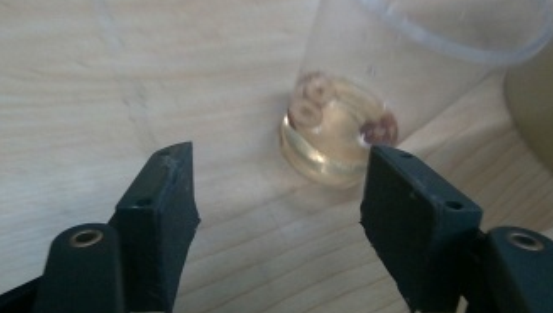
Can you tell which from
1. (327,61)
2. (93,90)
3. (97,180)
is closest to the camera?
(327,61)

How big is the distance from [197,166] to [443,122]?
14.7cm

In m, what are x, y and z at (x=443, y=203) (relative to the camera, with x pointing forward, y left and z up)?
(0.076, -0.033, -0.009)

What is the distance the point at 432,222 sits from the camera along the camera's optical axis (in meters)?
0.08

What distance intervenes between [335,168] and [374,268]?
47 millimetres

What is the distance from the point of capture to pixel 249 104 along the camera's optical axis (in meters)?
0.19

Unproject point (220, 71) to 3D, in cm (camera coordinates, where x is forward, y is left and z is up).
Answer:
(19.8, 3.1, 4.6)

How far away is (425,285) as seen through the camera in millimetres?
79

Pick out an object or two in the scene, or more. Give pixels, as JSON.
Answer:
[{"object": "clear plastic cup", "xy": [396, 66]}]

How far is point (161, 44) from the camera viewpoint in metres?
0.20

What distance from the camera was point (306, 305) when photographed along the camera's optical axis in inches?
5.84

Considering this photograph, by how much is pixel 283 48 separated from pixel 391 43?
0.12m

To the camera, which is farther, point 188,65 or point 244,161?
point 188,65

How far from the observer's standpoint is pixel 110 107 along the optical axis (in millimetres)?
169

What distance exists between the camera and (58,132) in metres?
0.16

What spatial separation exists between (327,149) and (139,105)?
3.62 inches

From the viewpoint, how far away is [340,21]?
11.5 cm

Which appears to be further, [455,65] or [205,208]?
[205,208]
